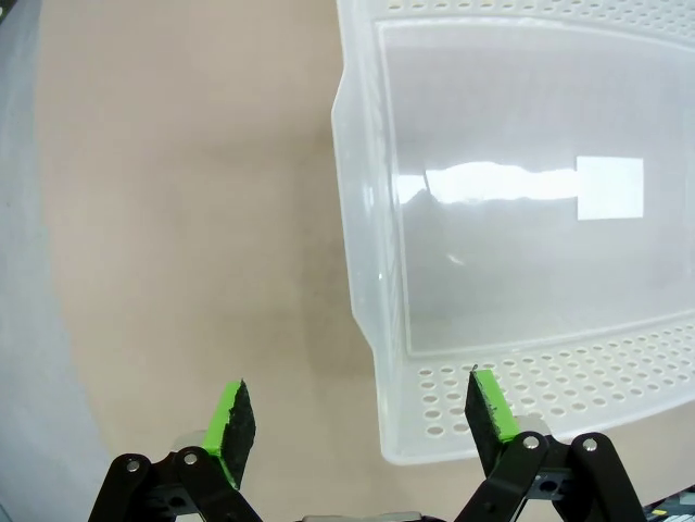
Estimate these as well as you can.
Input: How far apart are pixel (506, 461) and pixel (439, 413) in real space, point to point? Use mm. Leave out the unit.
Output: 91
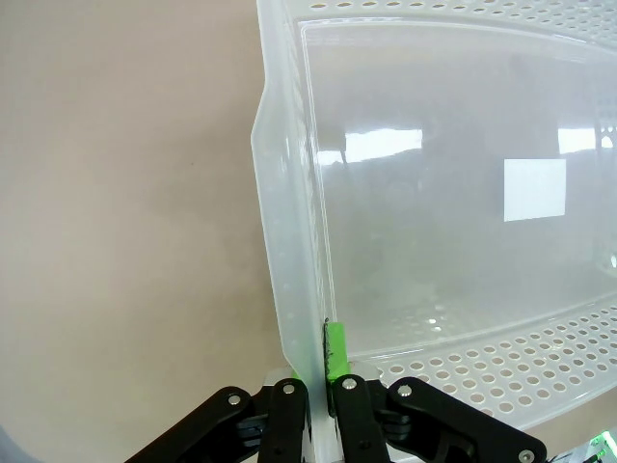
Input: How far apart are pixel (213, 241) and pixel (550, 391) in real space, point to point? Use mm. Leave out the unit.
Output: 210
